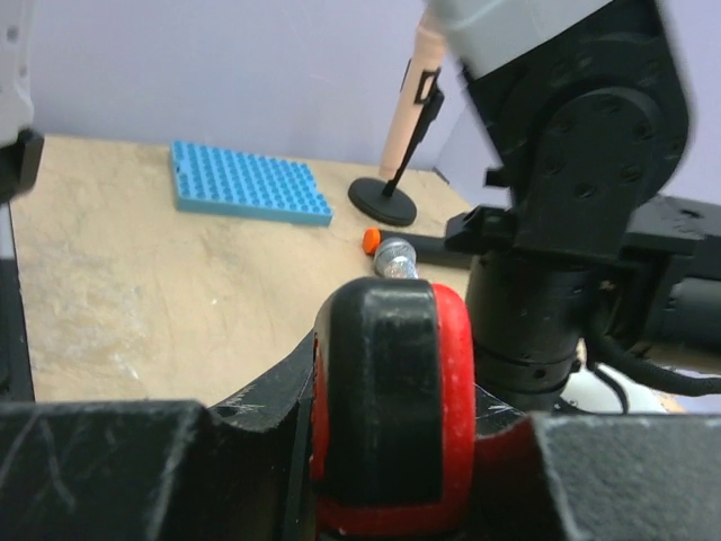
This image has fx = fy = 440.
| the spot at (x=115, y=374) z distance from camera (inches) | 13 |
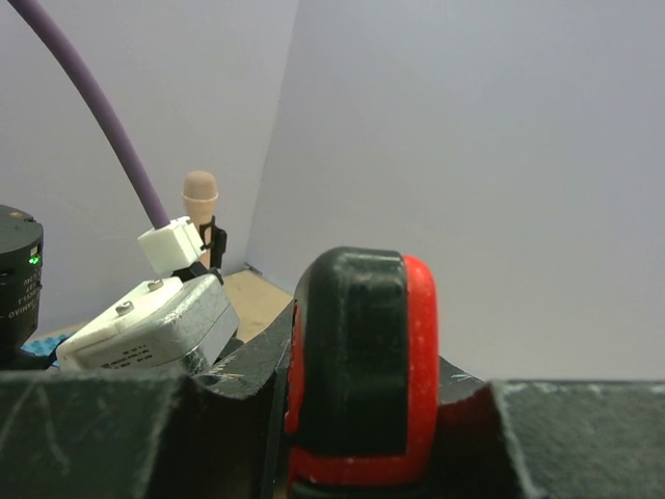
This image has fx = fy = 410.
| the spot at (x=639, y=166) z distance from camera (inches) | 22 |
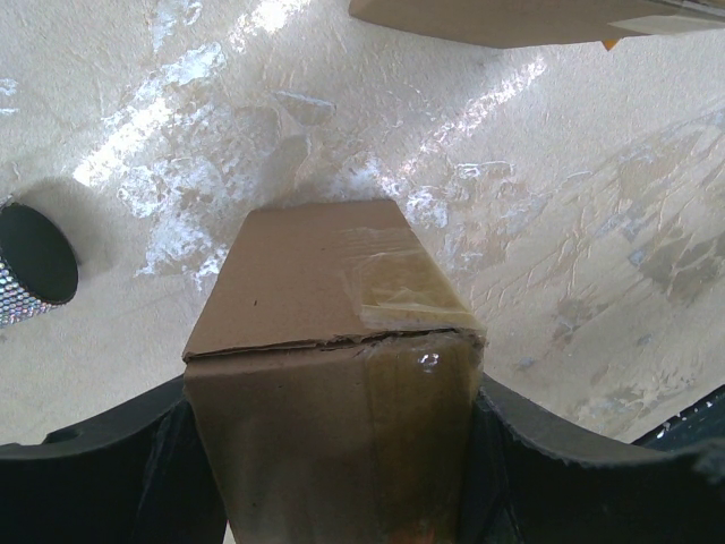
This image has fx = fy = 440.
| the spot at (x=688, y=172) z distance from camera (inches) | 8 |
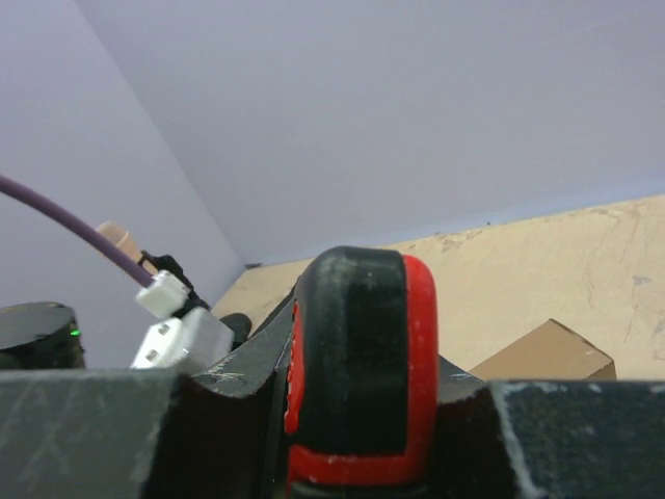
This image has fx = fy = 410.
| the spot at (x=311, y=341) z distance from camera (inches) | 2 |
